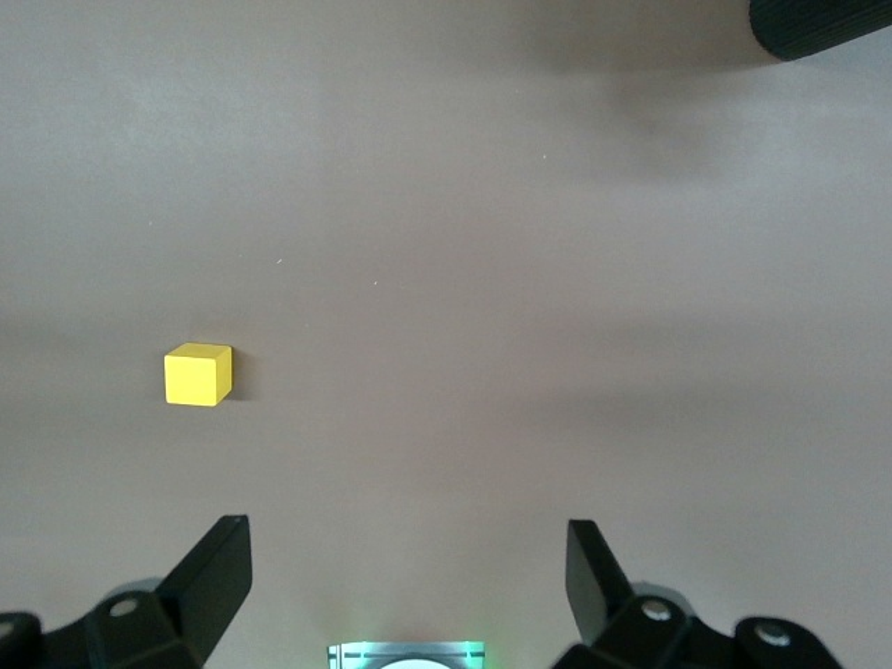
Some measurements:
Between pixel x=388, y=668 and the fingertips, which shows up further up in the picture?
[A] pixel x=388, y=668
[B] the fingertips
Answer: B
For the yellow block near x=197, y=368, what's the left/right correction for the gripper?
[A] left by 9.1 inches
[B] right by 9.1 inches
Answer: A
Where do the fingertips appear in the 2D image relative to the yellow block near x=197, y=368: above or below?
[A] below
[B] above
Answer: A
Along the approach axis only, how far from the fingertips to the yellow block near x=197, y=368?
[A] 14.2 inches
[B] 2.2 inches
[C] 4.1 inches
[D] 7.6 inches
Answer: A
